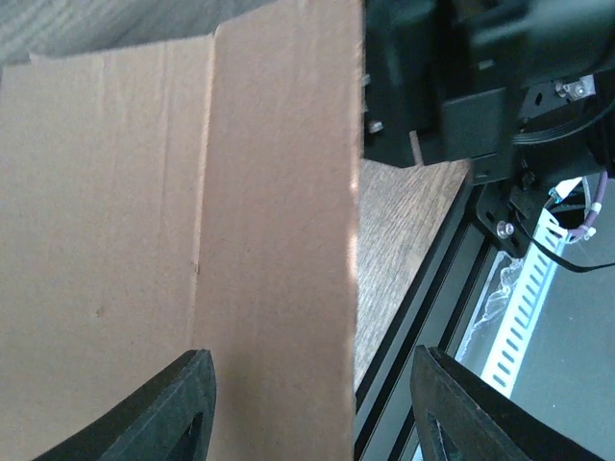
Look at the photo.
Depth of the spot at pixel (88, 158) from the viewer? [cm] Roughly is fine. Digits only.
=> 13
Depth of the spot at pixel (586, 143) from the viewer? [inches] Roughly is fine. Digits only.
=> 11
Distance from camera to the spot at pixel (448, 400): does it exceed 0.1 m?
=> no
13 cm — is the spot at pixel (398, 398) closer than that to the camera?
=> no
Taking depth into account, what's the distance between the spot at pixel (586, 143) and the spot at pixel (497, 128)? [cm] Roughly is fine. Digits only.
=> 24
